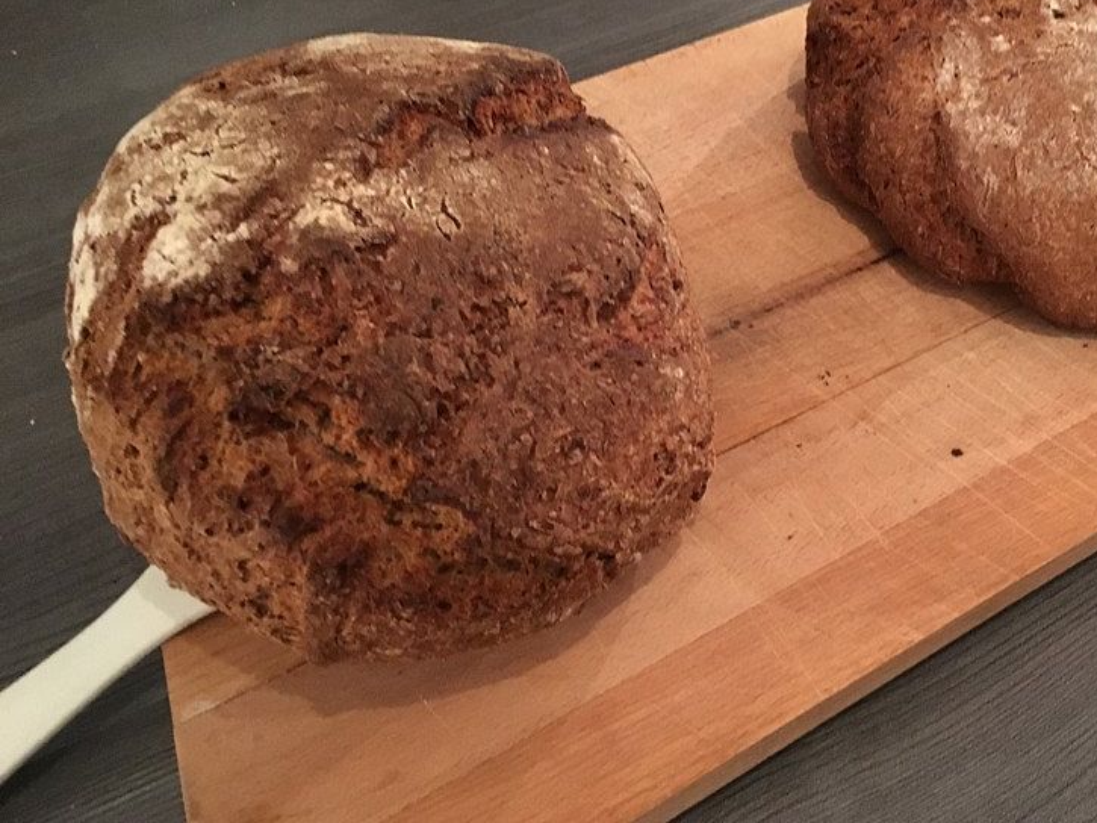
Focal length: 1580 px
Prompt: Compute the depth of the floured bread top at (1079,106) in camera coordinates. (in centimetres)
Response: 54.0 centimetres

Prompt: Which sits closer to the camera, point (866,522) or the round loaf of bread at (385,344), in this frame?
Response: The round loaf of bread at (385,344)

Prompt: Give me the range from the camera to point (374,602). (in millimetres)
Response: 444 millimetres

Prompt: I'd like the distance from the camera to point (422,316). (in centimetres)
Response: 43.9 centimetres

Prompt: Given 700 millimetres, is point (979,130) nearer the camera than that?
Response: Yes

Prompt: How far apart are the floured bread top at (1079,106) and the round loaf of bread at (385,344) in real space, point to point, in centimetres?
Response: 25.2 centimetres

